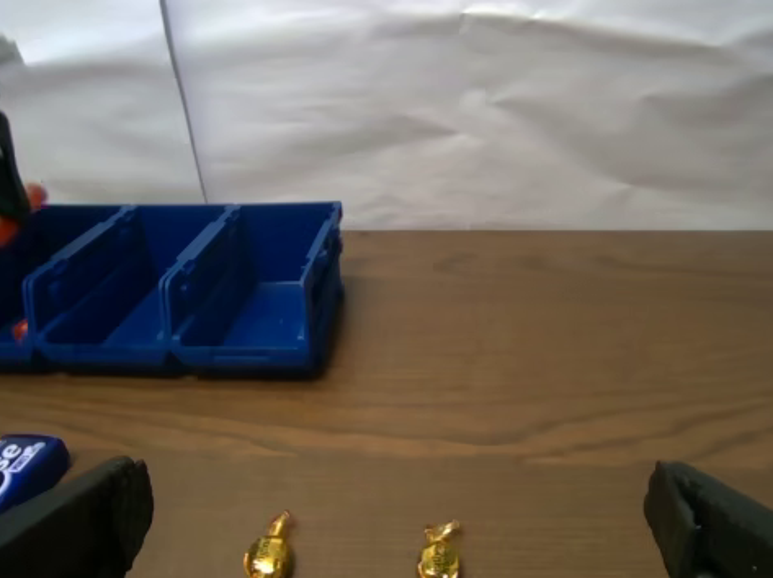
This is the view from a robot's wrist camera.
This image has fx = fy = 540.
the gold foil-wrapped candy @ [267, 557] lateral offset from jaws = 0.07 metres to the left
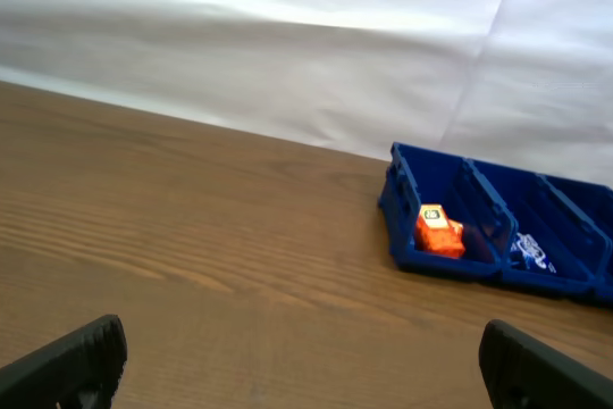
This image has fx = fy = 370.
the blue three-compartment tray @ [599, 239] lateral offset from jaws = 0.29 metres to the right
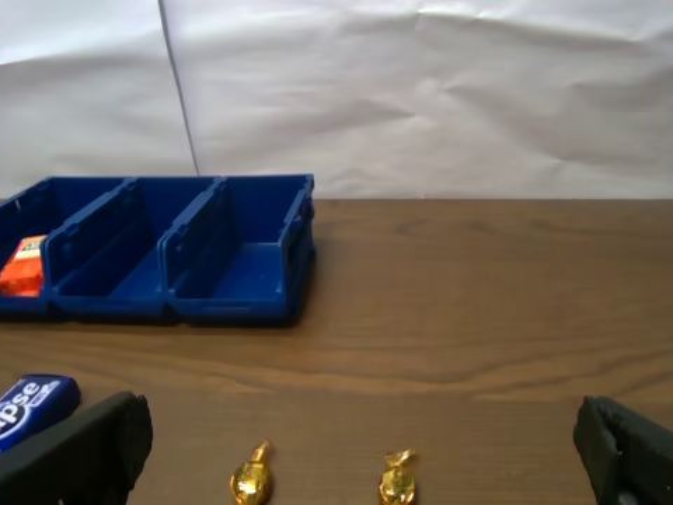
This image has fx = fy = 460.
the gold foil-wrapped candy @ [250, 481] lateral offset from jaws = 0.07 metres to the left
